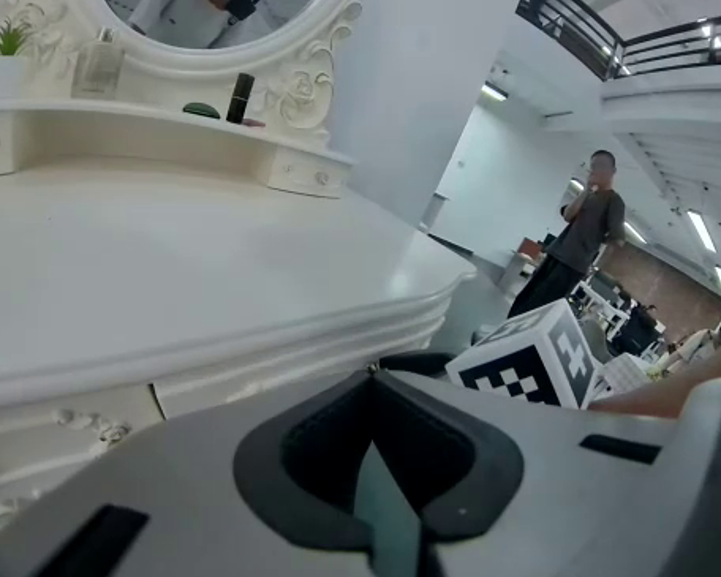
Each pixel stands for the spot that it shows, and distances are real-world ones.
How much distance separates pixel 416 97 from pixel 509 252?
379.7 centimetres

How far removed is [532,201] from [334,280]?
4236mm

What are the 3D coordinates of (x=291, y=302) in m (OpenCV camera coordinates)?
(-0.052, 0.011, 0.180)

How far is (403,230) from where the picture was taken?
0.473 metres

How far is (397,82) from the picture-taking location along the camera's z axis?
0.568 metres

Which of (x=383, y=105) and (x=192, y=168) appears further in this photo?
(x=383, y=105)

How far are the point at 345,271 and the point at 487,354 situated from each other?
16.1 cm

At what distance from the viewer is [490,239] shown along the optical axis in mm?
3494

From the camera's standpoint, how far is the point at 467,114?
0.630 meters

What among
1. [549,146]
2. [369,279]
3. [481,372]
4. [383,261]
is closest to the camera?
[481,372]

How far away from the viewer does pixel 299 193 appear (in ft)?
1.345

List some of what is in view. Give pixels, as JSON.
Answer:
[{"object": "person", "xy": [585, 236]}]

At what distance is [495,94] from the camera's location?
207.3 cm

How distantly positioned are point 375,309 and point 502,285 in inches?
157.50

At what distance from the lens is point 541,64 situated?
4.537 feet

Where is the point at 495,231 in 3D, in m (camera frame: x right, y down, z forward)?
(2.186, -0.879, 3.423)

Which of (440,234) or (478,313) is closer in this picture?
(478,313)

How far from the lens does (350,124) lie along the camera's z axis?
633 millimetres
